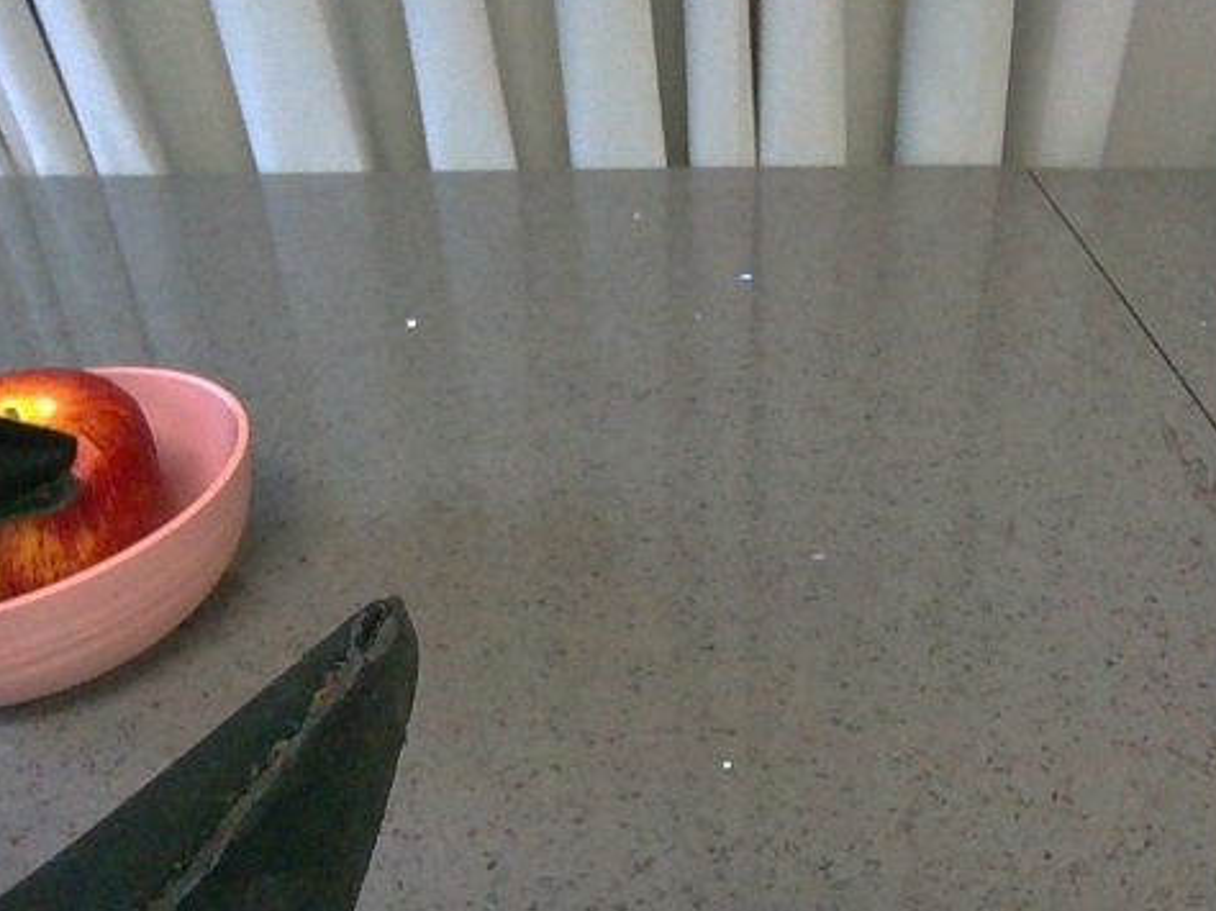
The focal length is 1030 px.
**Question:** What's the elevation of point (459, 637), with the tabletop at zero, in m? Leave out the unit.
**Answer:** 0.000

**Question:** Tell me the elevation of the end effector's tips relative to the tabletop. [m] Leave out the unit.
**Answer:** 0.160

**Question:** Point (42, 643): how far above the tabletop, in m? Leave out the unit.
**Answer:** 0.044

